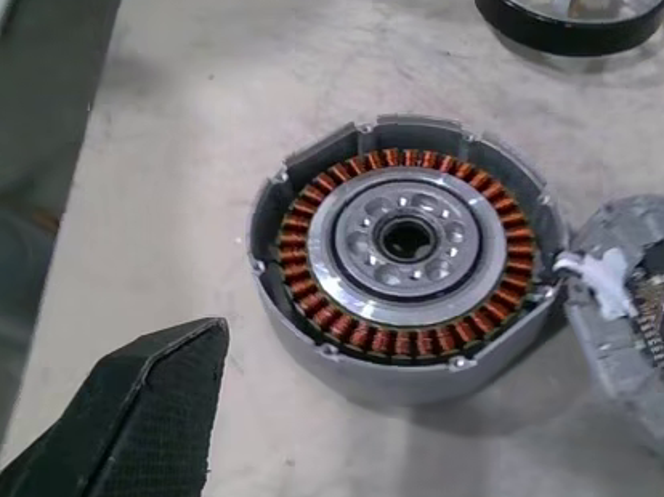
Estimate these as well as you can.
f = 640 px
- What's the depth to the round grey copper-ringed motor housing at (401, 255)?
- 7.6 inches
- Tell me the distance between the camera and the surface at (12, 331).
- 14.9 inches
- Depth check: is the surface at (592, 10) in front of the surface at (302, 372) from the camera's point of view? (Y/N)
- N
